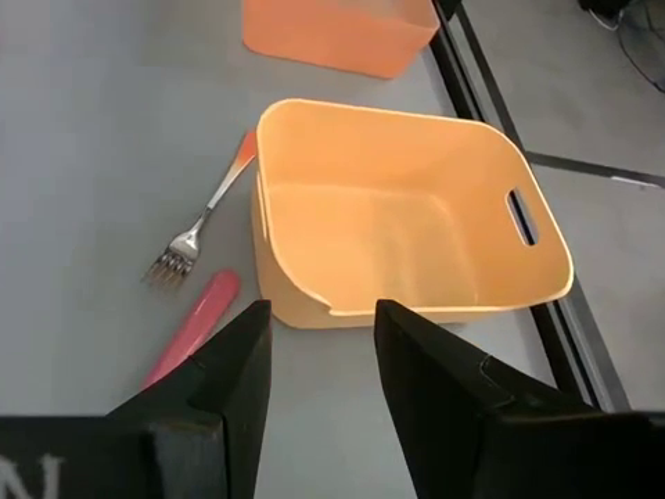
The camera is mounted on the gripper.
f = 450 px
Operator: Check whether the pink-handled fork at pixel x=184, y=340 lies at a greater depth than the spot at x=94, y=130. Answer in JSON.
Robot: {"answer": false}
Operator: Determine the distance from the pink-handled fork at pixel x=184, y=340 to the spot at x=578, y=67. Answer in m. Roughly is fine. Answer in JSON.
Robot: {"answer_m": 2.90}
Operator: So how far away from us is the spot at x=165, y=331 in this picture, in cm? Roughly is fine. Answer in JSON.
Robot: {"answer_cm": 27}
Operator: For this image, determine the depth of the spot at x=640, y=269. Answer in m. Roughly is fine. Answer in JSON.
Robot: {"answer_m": 1.85}
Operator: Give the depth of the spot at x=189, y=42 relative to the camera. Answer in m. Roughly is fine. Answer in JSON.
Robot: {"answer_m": 0.40}
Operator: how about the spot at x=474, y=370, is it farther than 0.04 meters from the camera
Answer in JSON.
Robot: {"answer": true}
